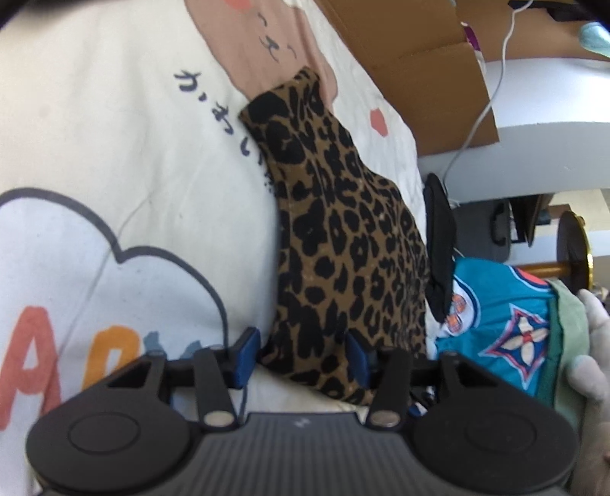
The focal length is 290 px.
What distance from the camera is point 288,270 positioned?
0.495 feet

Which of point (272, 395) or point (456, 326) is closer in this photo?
point (272, 395)

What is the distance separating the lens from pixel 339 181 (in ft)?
0.64

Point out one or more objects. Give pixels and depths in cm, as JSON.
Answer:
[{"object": "cream printed blanket", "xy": [114, 134], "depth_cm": 8.3}]

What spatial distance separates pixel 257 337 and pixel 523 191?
2.414ft

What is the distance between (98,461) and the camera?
0.04 meters

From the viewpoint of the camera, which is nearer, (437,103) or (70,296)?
(70,296)

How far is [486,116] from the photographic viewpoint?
39.2 cm

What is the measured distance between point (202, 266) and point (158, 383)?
60mm

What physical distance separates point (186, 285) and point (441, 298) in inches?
19.93

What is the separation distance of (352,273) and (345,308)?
0.03 metres

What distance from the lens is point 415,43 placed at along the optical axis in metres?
0.33

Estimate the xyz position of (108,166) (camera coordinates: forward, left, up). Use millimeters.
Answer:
(82, 73, 39)

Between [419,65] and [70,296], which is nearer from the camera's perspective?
[70,296]

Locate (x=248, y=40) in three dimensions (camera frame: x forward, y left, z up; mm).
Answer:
(147, 38, 162)

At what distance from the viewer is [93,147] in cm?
7.6

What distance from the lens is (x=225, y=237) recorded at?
0.429 ft

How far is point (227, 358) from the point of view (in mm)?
99
